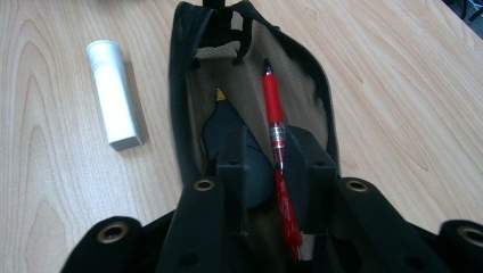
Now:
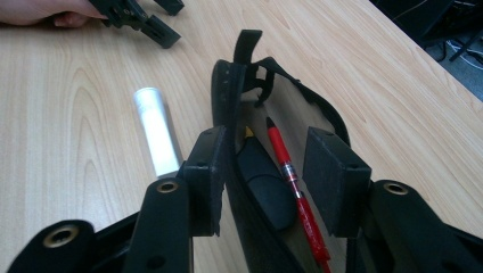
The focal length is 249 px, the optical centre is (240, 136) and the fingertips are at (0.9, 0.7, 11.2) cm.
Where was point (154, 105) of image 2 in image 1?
[109, 60]
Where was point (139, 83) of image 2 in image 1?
[98, 37]
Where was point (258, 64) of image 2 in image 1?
[231, 9]
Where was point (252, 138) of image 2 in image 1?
[224, 102]
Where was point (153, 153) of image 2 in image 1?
[105, 116]
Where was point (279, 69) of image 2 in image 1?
[257, 16]
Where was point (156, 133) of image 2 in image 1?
[110, 94]
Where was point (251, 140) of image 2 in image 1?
[223, 104]
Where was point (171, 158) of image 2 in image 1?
[127, 122]
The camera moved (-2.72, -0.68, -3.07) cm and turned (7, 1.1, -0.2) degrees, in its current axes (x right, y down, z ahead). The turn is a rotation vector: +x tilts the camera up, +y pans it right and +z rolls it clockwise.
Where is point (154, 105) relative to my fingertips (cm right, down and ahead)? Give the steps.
Same point in image 1: (109, 60)
Lens distortion: small
Without the rotation = (109, 60) rotated by (-7, -1.1, 0.2) degrees = (107, 91)
Disparity in x = 107 - 154 = -47 px
Pixels from centre = 107 - 240 = -133 px
Depth = (focal length · move right - pixels from centre · move ahead) / disparity = (249 · (-2.72) - (-133) · (-3.07)) / (-47) = (-677.28 - 408.31) / (-47) = -1085.59 / (-47) = 23.1 cm
Right of the camera ≈ -8.1 cm
Down from the camera ≈ -2.9 cm
Offset = (right, down, depth) - fingertips = (-8.1, -2.9, 23.1) - (0.9, 0.7, 11.2) = (-9.0, -3.6, 11.9) cm
Between the fingers? no
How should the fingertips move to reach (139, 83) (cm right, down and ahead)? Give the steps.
Same point in image 1: (98, 37)
Lens distortion: small
Without the rotation = (98, 37) rotated by (-7, -1.1, 0.2) degrees = (98, 69)
Disparity in x = 98 - 139 = -41 px
Pixels from centre = 98 - 240 = -142 px
Depth = (focal length · move right - pixels from centre · move ahead) / disparity = (249 · (-2.72) - (-142) · (-3.07)) / (-41) = (-677.28 - 435.94) / (-41) = -1113.22 / (-41) = 27.2 cm
Right of the camera = (x - centre x) · depth / focal length = (139 - 240) · 27.2 / 249 = -11.0 cm
Down from the camera = (y - centre y) · depth / focal length = (83 - 136) · 27.2 / 249 = -5.8 cm
Offset = (right, down, depth) - fingertips = (-11.0, -5.8, 27.2) - (0.9, 0.7, 11.2) = (-11.9, -6.5, 16.0) cm
Between the fingers? no
